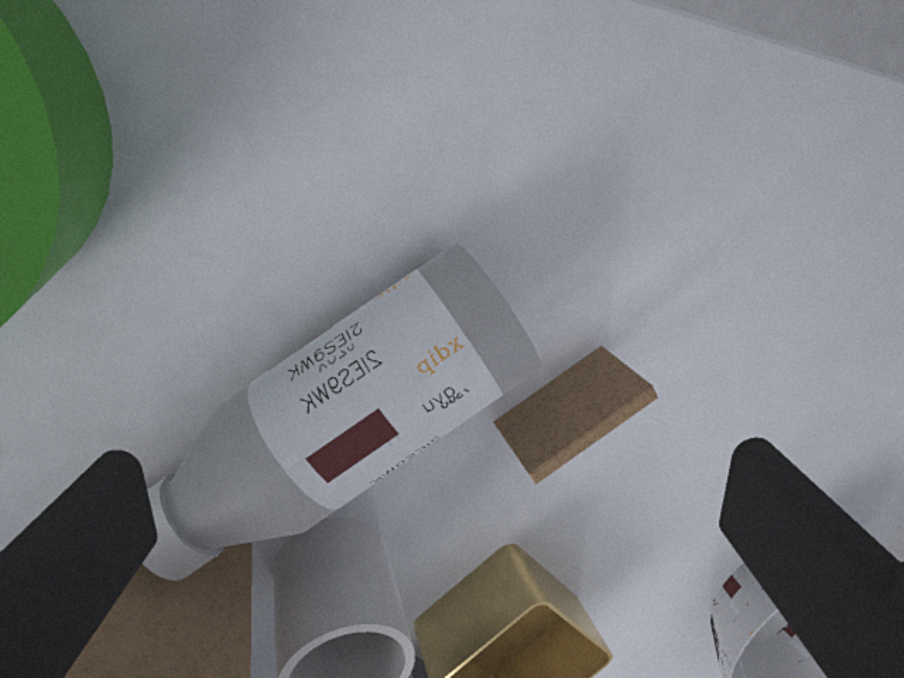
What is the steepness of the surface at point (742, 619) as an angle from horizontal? about 62 degrees
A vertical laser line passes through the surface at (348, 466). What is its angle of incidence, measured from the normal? about 4 degrees
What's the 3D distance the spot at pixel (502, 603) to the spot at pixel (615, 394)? about 11.0 centimetres
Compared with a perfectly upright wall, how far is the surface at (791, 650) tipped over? about 29 degrees
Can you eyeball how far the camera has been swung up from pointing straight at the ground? about 31 degrees
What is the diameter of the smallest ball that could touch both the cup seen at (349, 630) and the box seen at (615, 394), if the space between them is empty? about 6.7 centimetres
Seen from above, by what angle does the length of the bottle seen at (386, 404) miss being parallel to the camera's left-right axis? about 30 degrees
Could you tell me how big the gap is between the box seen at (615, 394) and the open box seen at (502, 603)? about 6.7 centimetres
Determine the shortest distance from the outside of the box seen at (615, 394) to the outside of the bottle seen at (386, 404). about 3.4 centimetres
